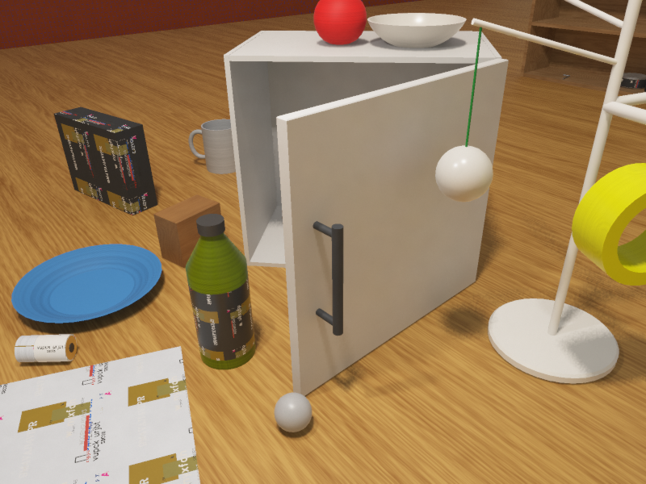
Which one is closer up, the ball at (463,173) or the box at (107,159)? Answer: The ball.
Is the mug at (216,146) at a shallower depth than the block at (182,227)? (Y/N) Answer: N.
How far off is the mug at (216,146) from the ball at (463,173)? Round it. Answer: 30in.
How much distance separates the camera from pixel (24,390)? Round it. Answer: 24in.
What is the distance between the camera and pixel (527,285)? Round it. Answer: 31in.
